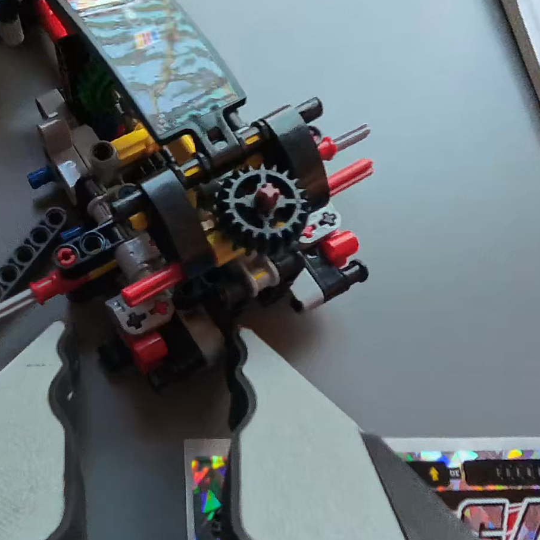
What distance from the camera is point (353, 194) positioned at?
19.0cm

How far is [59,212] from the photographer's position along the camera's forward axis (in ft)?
0.497

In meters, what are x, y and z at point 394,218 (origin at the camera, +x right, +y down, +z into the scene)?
(0.040, -0.015, 0.190)

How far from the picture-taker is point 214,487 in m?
0.133

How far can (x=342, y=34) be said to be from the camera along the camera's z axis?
22.1cm

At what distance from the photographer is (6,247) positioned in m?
0.148

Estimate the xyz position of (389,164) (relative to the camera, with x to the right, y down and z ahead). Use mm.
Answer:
(39, -34, 199)

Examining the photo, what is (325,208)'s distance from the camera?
0.154 m

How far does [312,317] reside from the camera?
0.166 metres

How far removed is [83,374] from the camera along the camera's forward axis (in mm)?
137

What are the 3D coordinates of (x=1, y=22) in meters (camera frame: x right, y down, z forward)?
(-0.090, -0.081, 0.164)

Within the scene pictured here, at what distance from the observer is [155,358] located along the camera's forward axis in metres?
0.126
